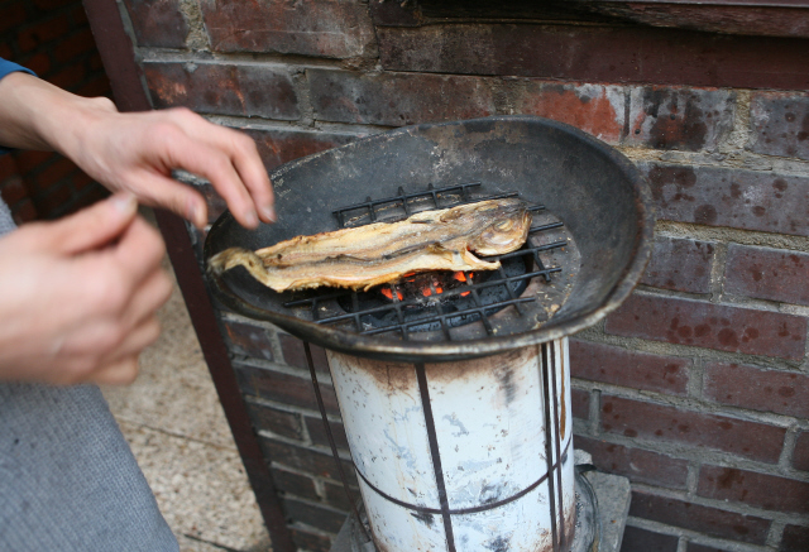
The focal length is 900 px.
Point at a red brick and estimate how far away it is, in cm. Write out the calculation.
Location: (709, 326)
Opposite edges: (613, 313), (805, 336)
Apparent span = √((805 − 613)² + (336 − 313)²) = 193 px
Physical span ≈ 20.2 cm
Depth = focal length × physical span / apparent span = 900 × 20.2 / 193 = 94.2 cm
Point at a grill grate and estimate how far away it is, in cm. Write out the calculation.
Location: (465, 288)
Opposite edges: (283, 303), (566, 243)
Apparent span = √((566 − 283)² + (303 − 243)²) = 289 px
Physical span ≈ 24.0 cm
Depth = focal length × physical span / apparent span = 900 × 24.0 / 289 = 74.7 cm
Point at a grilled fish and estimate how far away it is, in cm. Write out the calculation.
Location: (388, 249)
Opposite edges: (211, 269), (530, 226)
Apparent span = √((530 − 211)² + (269 − 226)²) = 322 px
Physical span ≈ 26.9 cm
Depth = focal length × physical span / apparent span = 900 × 26.9 / 322 = 75.2 cm
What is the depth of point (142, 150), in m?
0.68
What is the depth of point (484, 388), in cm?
74.1
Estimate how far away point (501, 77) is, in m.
0.90
